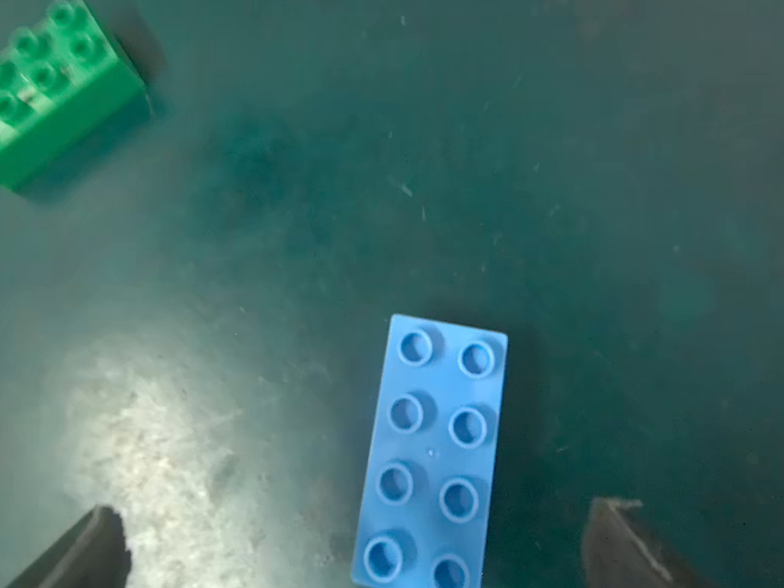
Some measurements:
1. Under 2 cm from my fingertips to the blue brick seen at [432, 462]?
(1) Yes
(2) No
(2) No
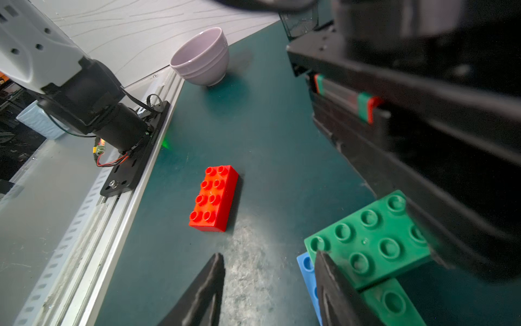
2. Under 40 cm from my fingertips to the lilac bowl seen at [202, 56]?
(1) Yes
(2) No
(1) Yes
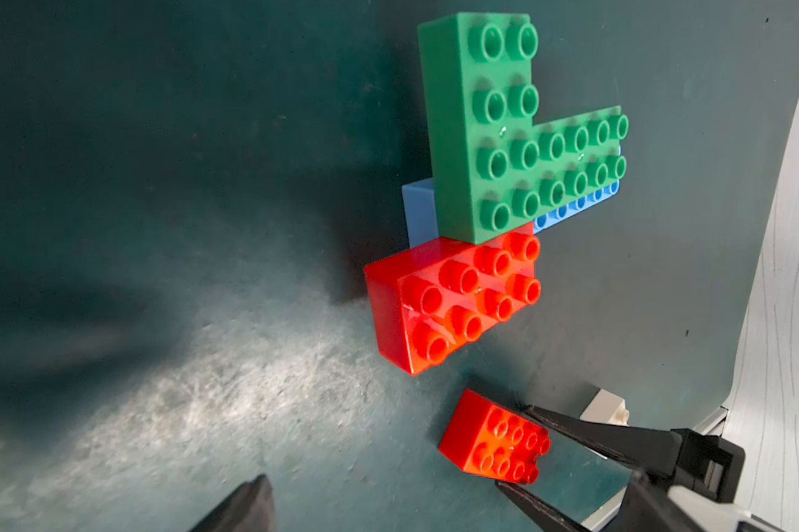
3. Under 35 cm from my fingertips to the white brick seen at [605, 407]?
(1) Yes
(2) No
(1) Yes
